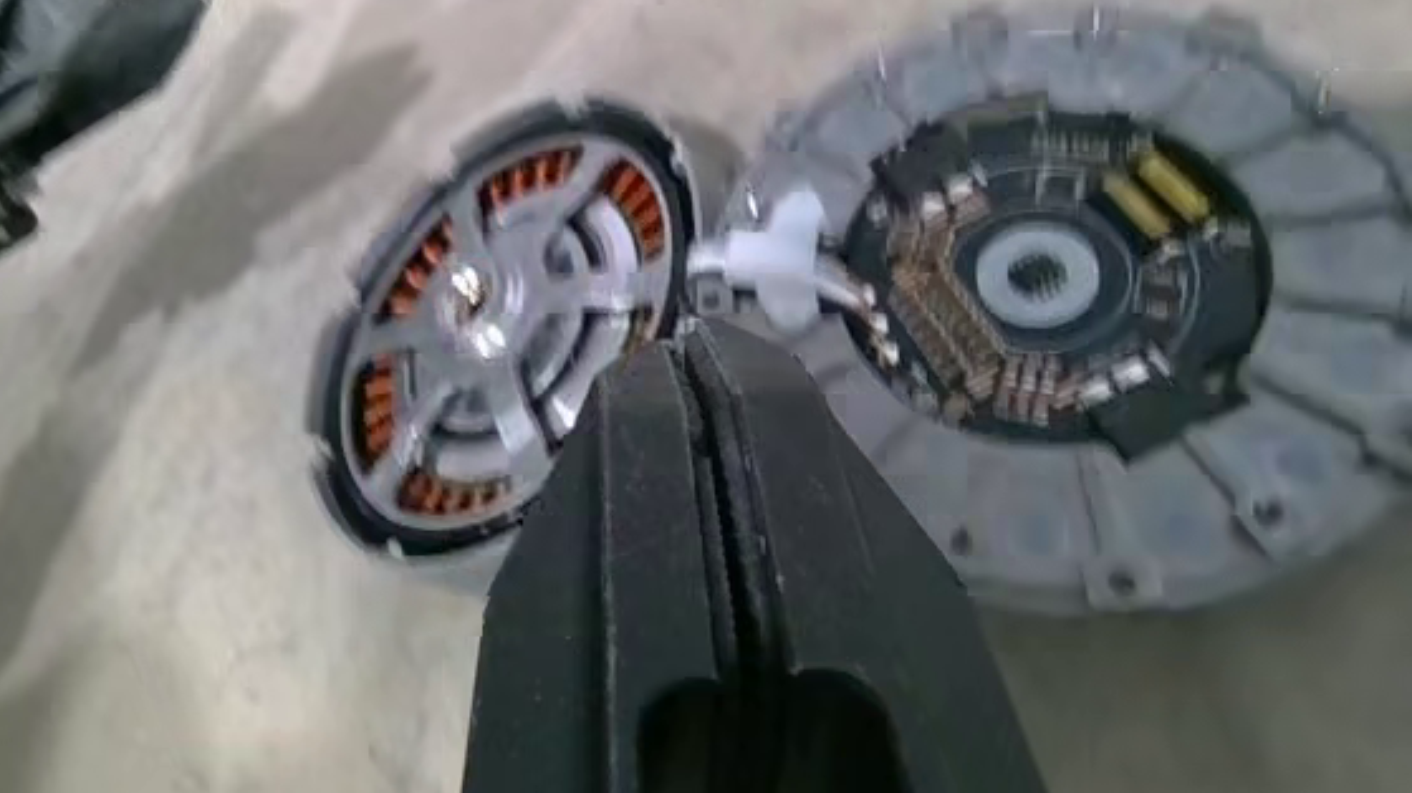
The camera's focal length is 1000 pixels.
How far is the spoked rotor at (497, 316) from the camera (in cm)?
18.3
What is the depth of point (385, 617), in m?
0.184
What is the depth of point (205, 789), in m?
0.195
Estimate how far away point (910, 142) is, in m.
0.130
